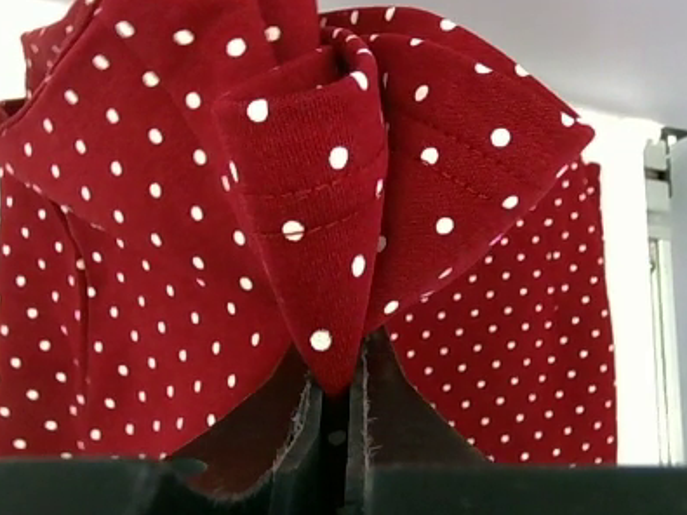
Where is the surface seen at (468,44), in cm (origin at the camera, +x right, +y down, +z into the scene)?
(2.4, -4.1, 13.0)

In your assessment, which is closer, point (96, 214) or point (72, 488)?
point (72, 488)

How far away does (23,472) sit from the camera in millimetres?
35

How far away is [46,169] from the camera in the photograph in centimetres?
16.0

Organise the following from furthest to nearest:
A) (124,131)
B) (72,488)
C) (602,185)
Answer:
(602,185) → (124,131) → (72,488)

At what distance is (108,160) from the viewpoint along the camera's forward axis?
15.0 centimetres

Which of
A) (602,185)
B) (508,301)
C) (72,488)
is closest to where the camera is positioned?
(72,488)

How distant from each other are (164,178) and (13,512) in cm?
11.9

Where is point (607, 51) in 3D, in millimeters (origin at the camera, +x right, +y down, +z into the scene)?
(134, -104, 340)

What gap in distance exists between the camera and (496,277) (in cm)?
32.9

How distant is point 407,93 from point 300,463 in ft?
0.223

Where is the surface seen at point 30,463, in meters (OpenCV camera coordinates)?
(-0.016, 0.010, 0.035)

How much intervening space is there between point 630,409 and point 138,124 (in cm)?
34.2

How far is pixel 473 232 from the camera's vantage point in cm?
12.1

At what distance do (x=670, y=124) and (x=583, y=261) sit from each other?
0.491 feet

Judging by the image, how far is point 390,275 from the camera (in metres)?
0.123

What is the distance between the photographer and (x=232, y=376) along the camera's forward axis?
157mm

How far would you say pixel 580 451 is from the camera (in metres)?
0.323

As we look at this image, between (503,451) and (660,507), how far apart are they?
11.73 inches

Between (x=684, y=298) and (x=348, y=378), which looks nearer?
(x=348, y=378)

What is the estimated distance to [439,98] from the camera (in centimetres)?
11.6

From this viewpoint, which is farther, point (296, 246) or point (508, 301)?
point (508, 301)
